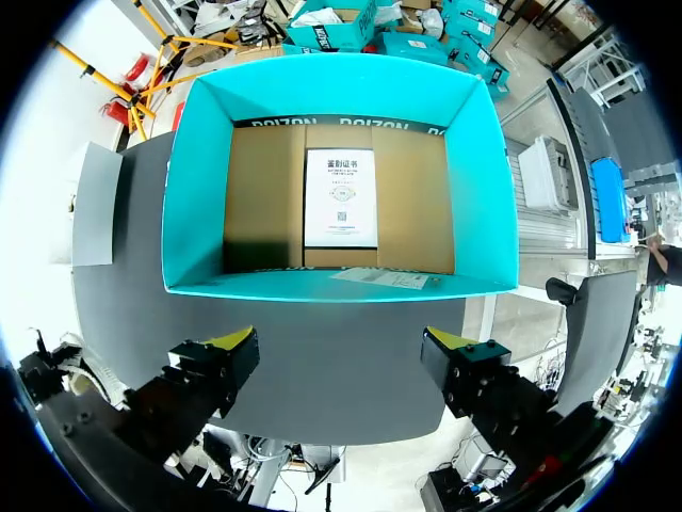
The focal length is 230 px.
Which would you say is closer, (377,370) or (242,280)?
(242,280)

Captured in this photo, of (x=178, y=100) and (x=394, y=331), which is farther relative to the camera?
(x=178, y=100)

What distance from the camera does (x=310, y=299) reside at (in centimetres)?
19.6

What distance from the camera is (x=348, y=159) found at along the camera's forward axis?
0.346 m

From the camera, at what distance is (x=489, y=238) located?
25.4 centimetres

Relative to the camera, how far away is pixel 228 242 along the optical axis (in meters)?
0.341

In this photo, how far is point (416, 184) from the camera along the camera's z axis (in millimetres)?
345

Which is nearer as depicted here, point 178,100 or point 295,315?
point 295,315

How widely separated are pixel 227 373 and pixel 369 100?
35.4 centimetres

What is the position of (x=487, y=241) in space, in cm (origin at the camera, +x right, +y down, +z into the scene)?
(19.7, -1.7, 25.9)

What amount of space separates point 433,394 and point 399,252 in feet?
0.971

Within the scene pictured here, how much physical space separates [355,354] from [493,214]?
303mm

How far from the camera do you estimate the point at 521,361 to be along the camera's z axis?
1053 millimetres

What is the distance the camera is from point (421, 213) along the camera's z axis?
0.346 meters

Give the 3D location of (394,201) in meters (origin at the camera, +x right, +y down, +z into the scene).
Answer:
(0.084, -0.084, 0.346)

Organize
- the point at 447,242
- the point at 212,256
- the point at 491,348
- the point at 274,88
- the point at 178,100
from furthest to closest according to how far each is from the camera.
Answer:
1. the point at 178,100
2. the point at 447,242
3. the point at 212,256
4. the point at 274,88
5. the point at 491,348

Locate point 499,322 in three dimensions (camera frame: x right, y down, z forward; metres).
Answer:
(0.948, 0.416, 1.067)

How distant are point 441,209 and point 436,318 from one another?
18.6 cm

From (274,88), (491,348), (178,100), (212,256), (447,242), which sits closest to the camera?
(491,348)

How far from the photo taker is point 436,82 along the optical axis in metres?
0.220

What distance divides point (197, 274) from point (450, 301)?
0.400 metres

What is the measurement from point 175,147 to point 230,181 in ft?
0.490

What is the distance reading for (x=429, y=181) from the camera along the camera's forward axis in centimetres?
34.4
